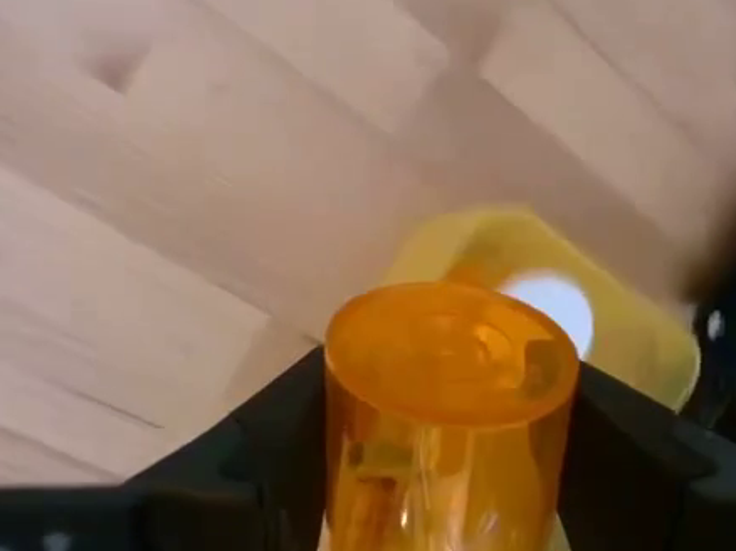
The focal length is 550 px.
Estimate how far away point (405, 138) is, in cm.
23.7
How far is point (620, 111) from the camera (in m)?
0.259
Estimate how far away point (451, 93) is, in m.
0.238
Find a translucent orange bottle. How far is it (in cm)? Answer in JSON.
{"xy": [451, 363], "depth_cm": 9.0}
